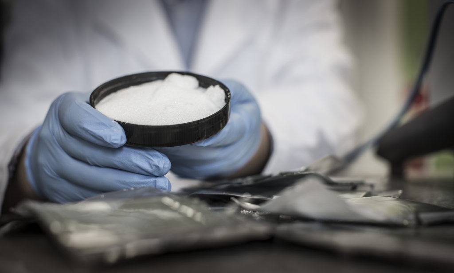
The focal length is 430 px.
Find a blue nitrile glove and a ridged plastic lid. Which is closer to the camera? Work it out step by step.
Blue nitrile glove: at (88, 154), depth ≈ 35.5 cm
Ridged plastic lid: at (166, 131), depth ≈ 29.0 cm
Compare the depths: 29.0 < 35.5
Answer: ridged plastic lid
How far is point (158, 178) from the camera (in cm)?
35.2
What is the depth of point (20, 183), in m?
0.432
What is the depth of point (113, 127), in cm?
31.5
